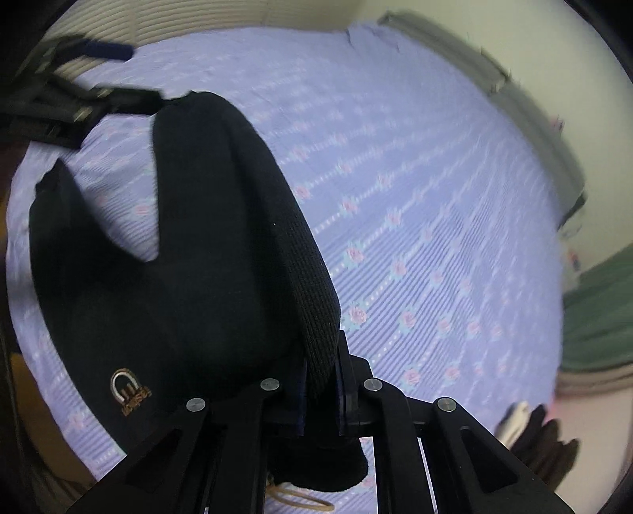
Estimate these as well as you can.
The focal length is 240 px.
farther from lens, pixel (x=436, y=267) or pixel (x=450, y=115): Pixel (x=450, y=115).
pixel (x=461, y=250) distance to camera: 39 centimeters.
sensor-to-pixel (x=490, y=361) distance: 32 centimeters.
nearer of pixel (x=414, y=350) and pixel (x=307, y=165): Pixel (x=414, y=350).
